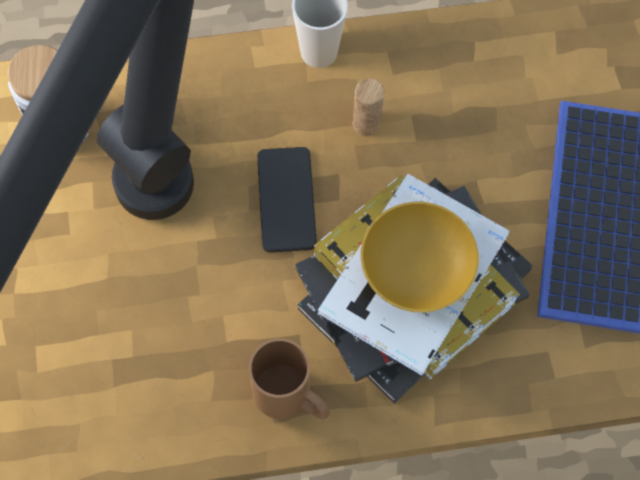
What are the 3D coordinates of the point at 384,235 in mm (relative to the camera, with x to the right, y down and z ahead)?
(76, -5, 1400)

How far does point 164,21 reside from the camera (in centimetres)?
119.6

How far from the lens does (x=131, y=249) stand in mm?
1489

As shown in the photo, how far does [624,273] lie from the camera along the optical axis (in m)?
1.465

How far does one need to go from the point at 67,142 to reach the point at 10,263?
0.125m

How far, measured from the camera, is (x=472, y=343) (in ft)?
4.750

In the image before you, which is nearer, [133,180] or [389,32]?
[133,180]

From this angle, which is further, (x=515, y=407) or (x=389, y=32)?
(x=389, y=32)

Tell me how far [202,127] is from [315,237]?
0.218 m

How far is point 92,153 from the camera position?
1539mm

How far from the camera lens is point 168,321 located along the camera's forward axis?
145.5 centimetres

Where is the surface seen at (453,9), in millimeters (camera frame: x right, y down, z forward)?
(184, -317, 1626)

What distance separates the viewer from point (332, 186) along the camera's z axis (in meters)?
1.524

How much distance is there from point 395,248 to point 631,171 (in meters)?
0.344

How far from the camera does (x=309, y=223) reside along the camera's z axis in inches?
58.90

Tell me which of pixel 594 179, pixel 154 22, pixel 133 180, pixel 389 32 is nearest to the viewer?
pixel 154 22

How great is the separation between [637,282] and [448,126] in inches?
12.45

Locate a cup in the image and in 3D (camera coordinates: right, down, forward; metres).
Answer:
(319,39), at (-0.001, -0.256, 1.507)

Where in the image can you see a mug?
(283, 377)
